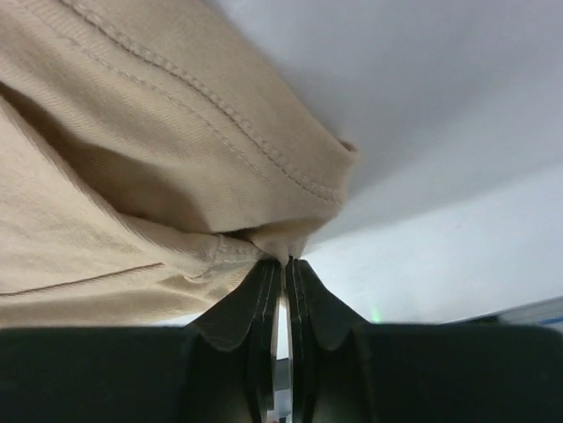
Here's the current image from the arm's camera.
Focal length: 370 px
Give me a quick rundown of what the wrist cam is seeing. A piece of tan fabric with stitched seams lies bunched and folded on a white surface, filling the left side of the view. The dark gripper fingers come in from the bottom edge, with their tips right at the edge of the cloth.
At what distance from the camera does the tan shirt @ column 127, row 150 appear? 0.098 m
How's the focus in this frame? Somewhat soft, blurry in the background
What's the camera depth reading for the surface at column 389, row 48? 0.085 m
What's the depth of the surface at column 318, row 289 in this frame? 0.104 m
